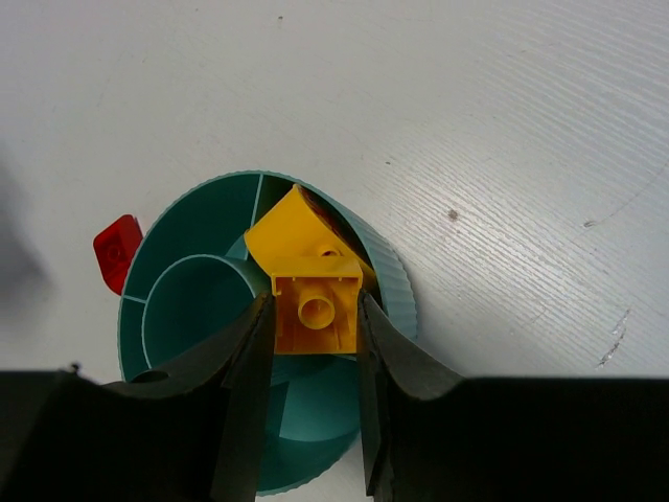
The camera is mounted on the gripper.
- distance from camera to the surface at (494,189)?
- 0.244 m
- Please tell me the depth of the surface at (564,51) as seen from the camera.
- 0.238 m
- Need to know if the surface at (33,86) is further from the camera than the surface at (609,267). (yes/no)
- Yes
- depth from camera for the surface at (275,192)
- 0.200 m
- What distance separates the surface at (218,323) from the camera?
- 0.226 m
- Could you check if the surface at (646,147) is closer to the camera than 0.1 m? (yes/no)
- No
